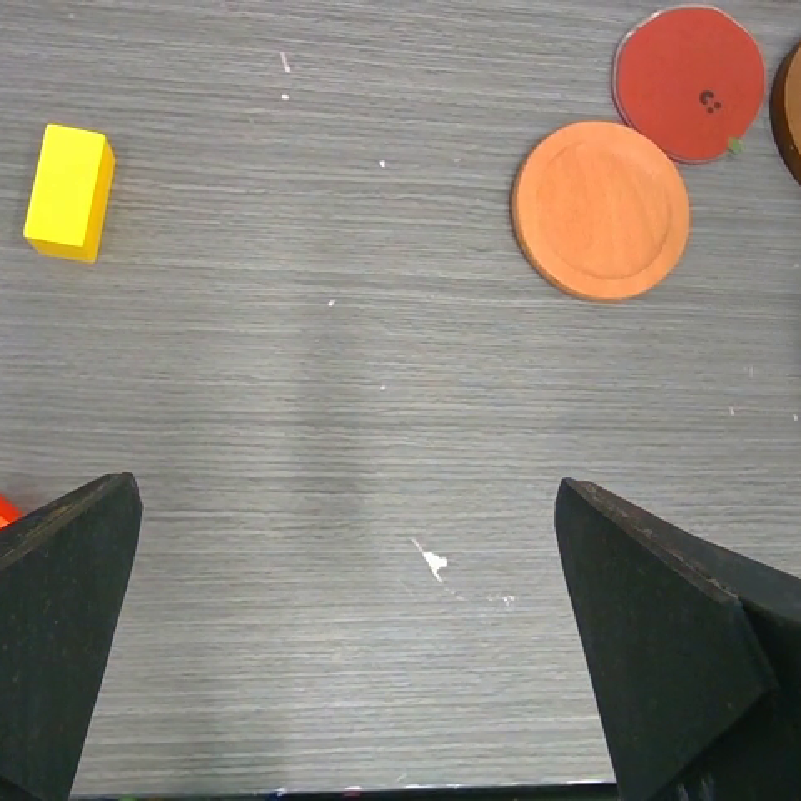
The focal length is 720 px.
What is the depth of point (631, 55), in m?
0.365
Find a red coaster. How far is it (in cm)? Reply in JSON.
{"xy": [690, 70], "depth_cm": 36.8}
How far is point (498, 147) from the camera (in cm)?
35.3
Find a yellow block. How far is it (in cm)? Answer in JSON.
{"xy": [70, 176], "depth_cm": 30.1}
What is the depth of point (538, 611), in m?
0.333
